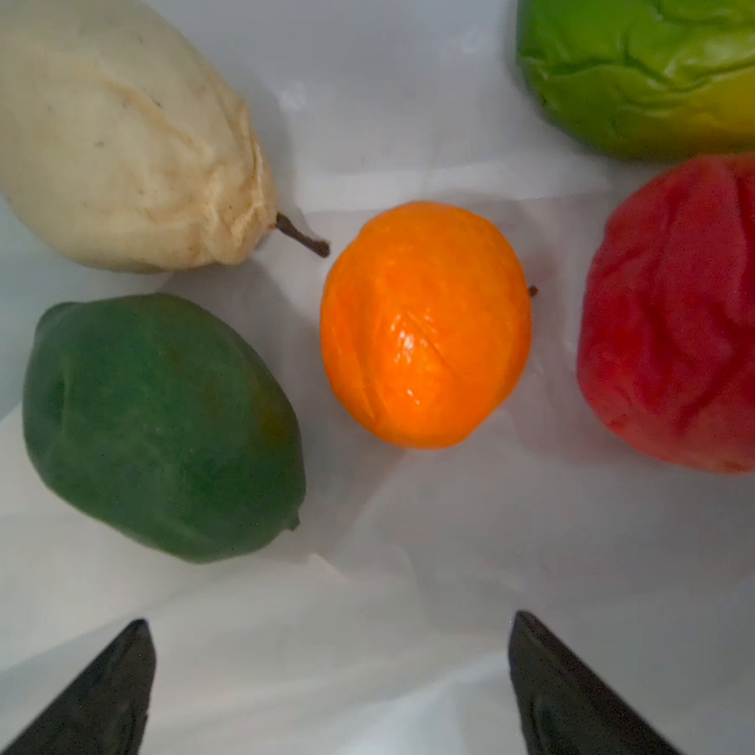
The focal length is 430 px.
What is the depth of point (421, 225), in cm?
10.5
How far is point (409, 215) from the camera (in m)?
0.107
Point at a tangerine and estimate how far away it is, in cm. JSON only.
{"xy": [424, 328], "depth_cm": 10.0}
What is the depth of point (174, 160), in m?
0.110
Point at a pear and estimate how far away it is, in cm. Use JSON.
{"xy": [116, 137], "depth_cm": 10.6}
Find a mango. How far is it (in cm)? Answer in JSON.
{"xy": [718, 71], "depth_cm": 10.2}
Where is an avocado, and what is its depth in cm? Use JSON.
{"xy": [162, 425], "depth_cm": 10.3}
